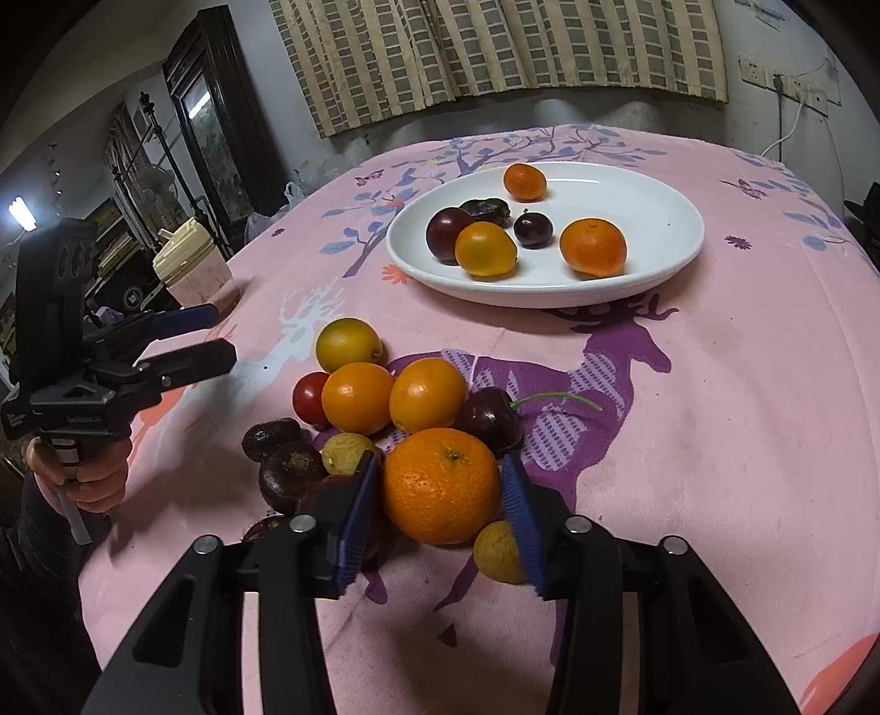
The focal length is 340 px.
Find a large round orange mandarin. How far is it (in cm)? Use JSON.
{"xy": [441, 482], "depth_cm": 10.6}
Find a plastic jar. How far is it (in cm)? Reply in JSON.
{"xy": [191, 267], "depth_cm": 28.7}
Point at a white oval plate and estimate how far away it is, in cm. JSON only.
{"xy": [661, 224], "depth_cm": 22.1}
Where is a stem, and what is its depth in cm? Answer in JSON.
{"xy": [578, 398], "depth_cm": 15.0}
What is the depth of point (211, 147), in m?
1.118
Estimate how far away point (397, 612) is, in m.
0.110
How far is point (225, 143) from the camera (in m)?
1.075
